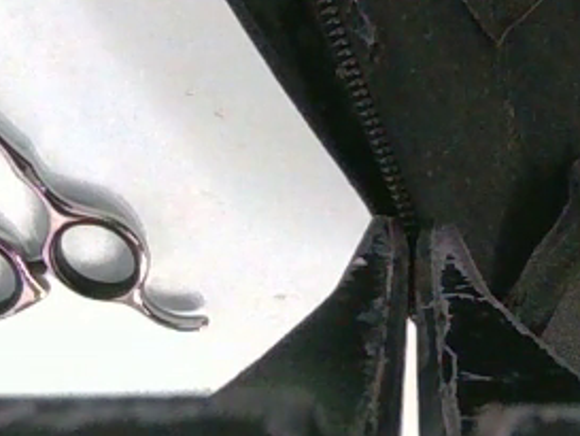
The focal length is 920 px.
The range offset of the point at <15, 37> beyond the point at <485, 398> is 13.7 centimetres.
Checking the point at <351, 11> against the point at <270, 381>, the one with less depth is the point at <270, 381>.
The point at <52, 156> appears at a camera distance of 23.0 centimetres.
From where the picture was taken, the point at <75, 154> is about 22.9 centimetres away.
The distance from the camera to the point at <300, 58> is 13.8 centimetres.
